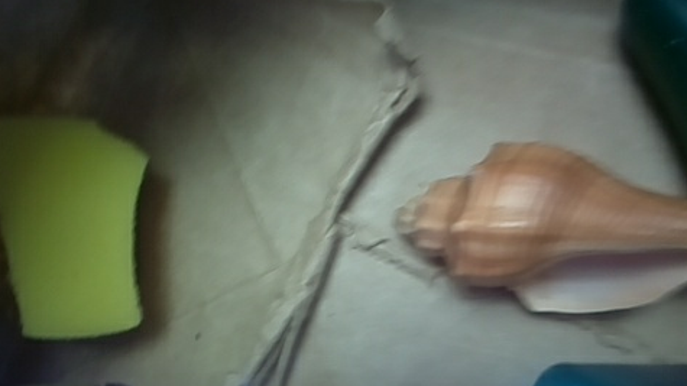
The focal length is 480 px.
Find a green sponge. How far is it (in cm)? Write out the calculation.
Position in the image: (65, 224)
Opposite edges: (51, 117), (51, 339)
Apparent size = 339 - 117 = 222 px
True size ~ 5.4 cm
Depth = focal length * true size / apparent size = 480 * 5.4 / 222 = 11.7 cm
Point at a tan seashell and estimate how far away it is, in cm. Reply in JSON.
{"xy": [554, 233], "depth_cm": 8.7}
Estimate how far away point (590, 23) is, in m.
0.115
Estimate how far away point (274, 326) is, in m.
0.118
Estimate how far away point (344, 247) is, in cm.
12.2
